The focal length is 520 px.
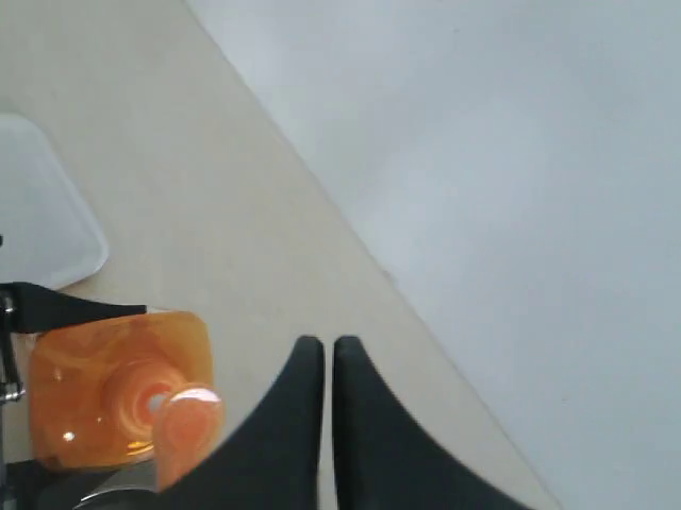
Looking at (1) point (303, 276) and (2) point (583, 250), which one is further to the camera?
(1) point (303, 276)

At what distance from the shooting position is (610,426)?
1.639 feet

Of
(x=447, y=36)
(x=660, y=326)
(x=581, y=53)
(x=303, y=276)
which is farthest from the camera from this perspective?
(x=303, y=276)

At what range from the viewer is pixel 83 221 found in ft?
1.685

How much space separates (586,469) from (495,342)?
0.151m

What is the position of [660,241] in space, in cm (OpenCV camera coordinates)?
(24.6, 0.8, 40.6)

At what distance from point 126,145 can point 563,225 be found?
0.461 meters

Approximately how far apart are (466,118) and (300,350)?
0.420 meters

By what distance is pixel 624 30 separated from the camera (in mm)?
370

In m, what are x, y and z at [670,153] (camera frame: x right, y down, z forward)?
(0.237, -0.055, 0.378)

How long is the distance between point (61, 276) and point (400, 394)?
1.169 feet

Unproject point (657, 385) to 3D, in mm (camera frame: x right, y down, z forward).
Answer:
(271, 132, 451)

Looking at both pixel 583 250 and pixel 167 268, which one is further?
pixel 167 268

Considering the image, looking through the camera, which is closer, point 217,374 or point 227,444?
point 227,444

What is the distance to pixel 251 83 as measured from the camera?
0.710 metres

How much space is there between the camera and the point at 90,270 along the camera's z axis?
49.0 cm

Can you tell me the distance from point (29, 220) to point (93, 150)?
4.38 inches

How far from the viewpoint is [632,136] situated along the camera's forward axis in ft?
1.287

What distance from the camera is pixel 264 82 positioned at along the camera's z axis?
68.7 centimetres

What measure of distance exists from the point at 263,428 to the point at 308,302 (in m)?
0.506

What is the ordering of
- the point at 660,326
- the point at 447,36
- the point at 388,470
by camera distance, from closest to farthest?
the point at 388,470 → the point at 660,326 → the point at 447,36

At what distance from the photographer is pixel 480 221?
20.39 inches

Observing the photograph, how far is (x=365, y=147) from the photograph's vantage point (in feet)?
1.955
